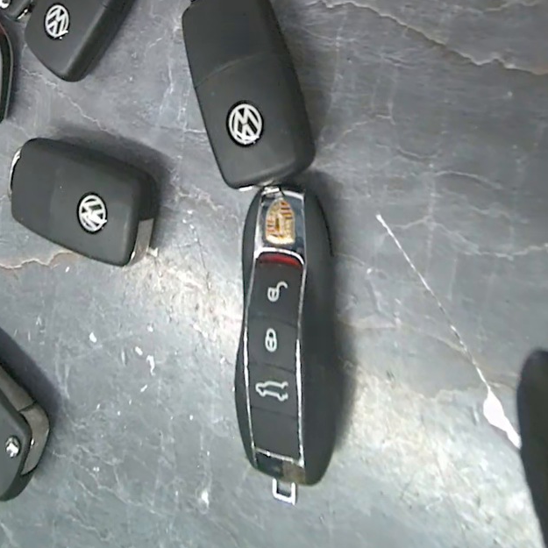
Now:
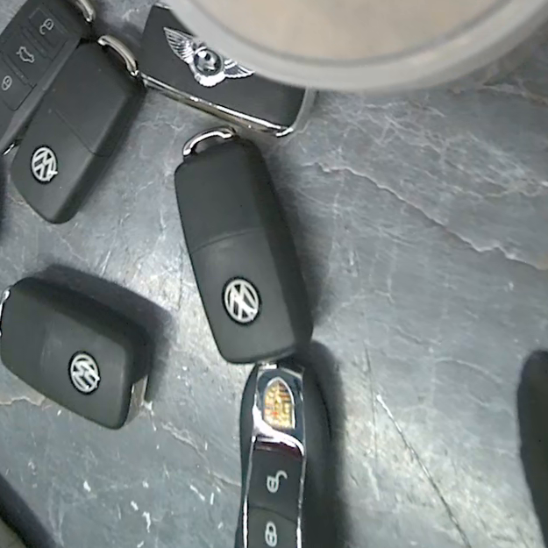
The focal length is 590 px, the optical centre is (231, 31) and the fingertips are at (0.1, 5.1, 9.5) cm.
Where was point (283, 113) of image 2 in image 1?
out of view
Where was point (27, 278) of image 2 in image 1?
[38, 139]
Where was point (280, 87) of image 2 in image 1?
out of view
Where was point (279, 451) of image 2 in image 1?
[280, 261]
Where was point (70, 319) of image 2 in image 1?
[79, 164]
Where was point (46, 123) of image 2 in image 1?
out of view
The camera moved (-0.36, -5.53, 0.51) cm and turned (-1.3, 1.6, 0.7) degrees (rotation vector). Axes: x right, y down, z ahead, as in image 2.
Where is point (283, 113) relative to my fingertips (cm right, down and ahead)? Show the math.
In image 1: out of view, so can't triangulate
Depth by eye: about 18.6 cm
Right of the camera: about 1.6 cm
Down from the camera: about 2.4 cm
Offset = (right, down, depth) - fingertips = (1.6, 2.4, 18.6) - (0.1, 5.1, 9.5) = (1.5, -2.7, 9.1) cm
Between the fingers? no
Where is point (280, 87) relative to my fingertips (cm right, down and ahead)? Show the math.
In image 1: out of view, so can't triangulate
Depth by eye: about 18.4 cm
Right of the camera = (x - centre x) * depth / focal length = (280 - 231) * 18.4 / 590 = 1.5 cm
Down from the camera = (y - centre y) * depth / focal length = (87 - 31) * 18.4 / 590 = 1.7 cm
Offset = (right, down, depth) - fingertips = (1.5, 1.7, 18.4) - (0.1, 5.1, 9.5) = (1.4, -3.4, 8.9) cm
Between the fingers? no
